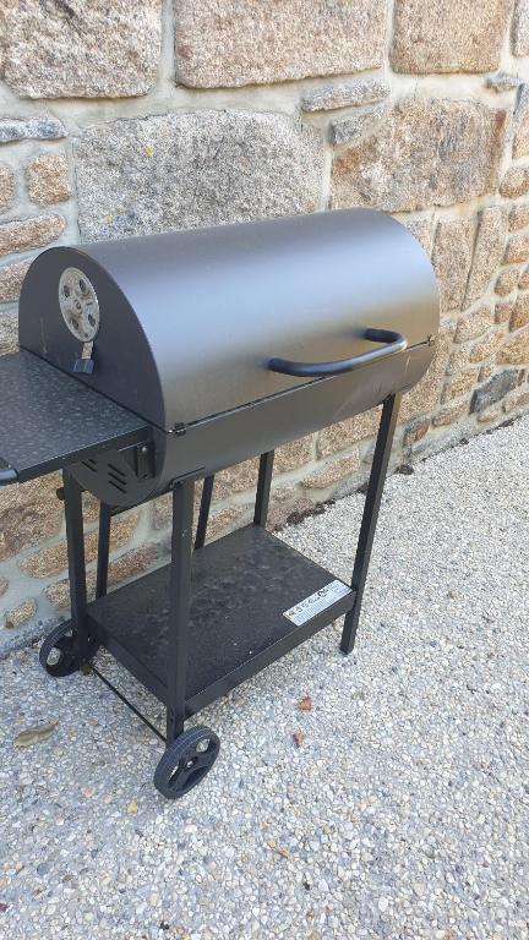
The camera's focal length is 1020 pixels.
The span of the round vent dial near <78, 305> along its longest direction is 10 cm.
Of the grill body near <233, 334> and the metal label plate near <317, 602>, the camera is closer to the grill body.
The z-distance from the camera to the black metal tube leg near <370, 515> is 173 cm.
